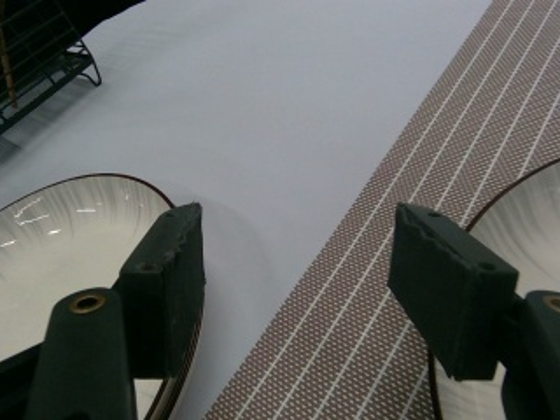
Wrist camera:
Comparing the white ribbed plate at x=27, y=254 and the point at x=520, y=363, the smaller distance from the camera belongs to the point at x=520, y=363.
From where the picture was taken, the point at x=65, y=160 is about 314 millimeters away.
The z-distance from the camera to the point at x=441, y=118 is 219 millimeters.
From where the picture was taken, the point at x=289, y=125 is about 255 millimeters away.
